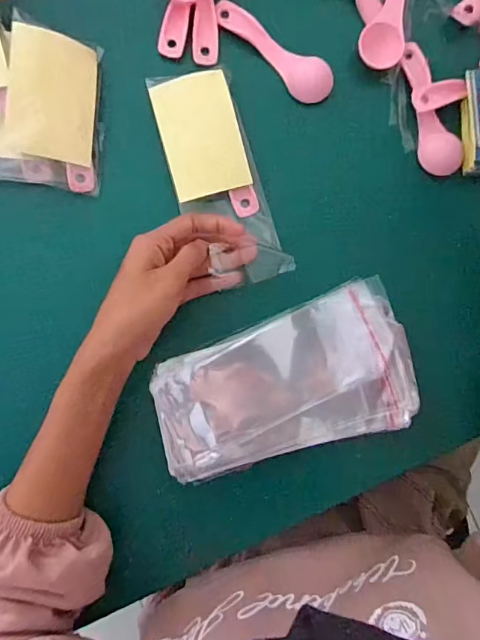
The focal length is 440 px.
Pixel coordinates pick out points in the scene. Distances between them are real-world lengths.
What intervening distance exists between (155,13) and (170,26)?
18 mm

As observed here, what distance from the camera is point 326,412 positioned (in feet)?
1.138

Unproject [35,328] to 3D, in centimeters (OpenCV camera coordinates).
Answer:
(-16.9, 0.7, 36.4)

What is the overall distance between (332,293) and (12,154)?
0.855 ft

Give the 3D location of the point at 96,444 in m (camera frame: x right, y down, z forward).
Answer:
(-0.104, 0.090, 0.317)

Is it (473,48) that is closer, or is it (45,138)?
(45,138)

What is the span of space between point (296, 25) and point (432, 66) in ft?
0.385

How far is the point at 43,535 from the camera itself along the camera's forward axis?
11.47 inches

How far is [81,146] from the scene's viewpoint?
13.43 inches

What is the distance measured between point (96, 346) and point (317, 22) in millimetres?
316

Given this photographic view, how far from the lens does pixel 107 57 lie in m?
0.349

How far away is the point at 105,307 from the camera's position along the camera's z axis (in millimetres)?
297

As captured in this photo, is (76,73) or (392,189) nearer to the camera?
(76,73)

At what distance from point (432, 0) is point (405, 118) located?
0.107m

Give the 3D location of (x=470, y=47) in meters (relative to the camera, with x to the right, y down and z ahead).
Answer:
(0.192, -0.227, 0.367)

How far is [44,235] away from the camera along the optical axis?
0.355 meters

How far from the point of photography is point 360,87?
0.364m

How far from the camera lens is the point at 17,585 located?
27.0 centimetres

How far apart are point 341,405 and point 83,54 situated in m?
0.335

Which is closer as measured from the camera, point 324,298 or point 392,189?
point 324,298

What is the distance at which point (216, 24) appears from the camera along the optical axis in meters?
0.350
